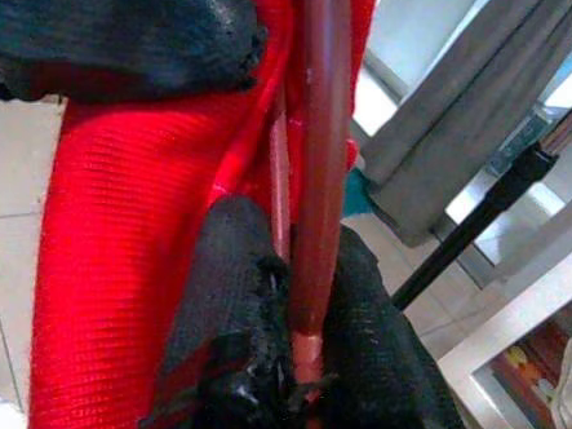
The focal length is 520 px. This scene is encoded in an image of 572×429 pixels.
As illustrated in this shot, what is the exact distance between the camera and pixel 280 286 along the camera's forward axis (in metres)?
0.067

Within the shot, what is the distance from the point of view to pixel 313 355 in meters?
0.066

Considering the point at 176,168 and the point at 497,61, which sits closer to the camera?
the point at 176,168

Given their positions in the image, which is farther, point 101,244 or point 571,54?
point 571,54

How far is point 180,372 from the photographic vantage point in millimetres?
60

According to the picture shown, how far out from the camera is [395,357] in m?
0.065

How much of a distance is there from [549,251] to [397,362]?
53.69 inches

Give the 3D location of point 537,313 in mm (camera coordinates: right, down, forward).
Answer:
(448, 175, 991)

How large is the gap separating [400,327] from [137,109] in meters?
0.067

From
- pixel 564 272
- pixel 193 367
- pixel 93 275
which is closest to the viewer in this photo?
pixel 193 367

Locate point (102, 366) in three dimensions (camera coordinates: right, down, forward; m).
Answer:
(-0.031, 0.026, 0.087)

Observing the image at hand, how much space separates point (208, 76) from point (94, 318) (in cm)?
5.0

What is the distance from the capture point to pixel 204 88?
10.4cm

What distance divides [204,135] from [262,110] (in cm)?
1.4

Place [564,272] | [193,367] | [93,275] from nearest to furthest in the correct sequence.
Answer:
1. [193,367]
2. [93,275]
3. [564,272]

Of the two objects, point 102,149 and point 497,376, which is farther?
point 497,376

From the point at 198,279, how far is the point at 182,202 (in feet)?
0.139

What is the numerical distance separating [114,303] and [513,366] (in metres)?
1.172

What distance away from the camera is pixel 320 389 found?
63mm

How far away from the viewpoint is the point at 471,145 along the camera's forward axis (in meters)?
1.249

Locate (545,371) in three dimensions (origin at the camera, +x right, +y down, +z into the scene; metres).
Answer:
(0.514, 0.311, 1.112)

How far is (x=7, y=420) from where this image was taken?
0.765m

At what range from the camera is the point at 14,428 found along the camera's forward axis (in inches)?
29.99
